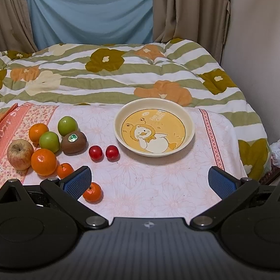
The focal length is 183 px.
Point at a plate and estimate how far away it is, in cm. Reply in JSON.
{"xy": [119, 130], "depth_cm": 44.3}
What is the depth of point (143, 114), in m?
0.50
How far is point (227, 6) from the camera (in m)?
1.11
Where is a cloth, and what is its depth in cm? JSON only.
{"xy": [145, 182], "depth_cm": 36.2}
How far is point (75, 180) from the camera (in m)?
0.10
